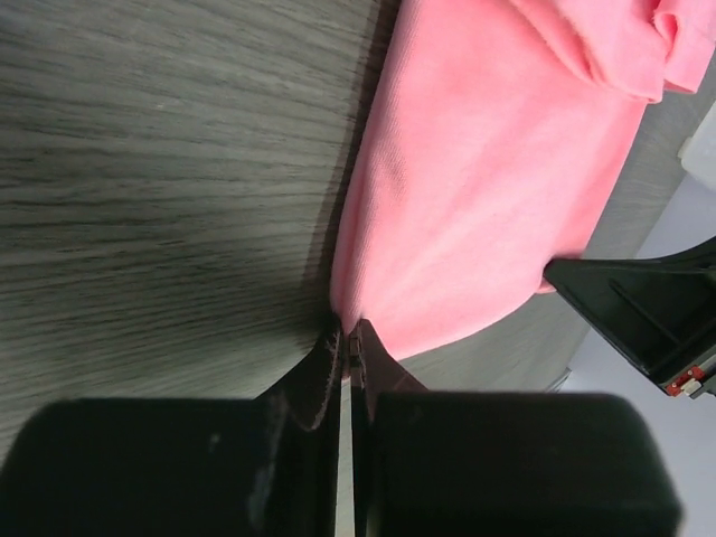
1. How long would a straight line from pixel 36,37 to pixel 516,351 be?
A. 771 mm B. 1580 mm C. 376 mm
C
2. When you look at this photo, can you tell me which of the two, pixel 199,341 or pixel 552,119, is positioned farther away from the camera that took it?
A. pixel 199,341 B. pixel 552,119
B
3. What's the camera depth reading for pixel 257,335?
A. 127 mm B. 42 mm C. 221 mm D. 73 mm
A
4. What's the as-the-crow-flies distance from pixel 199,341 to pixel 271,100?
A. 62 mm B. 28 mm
A
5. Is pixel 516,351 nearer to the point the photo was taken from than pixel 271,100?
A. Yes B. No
B
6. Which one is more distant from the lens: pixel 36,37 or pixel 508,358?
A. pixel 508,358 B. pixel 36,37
A
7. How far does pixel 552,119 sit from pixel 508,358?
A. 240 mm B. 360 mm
A
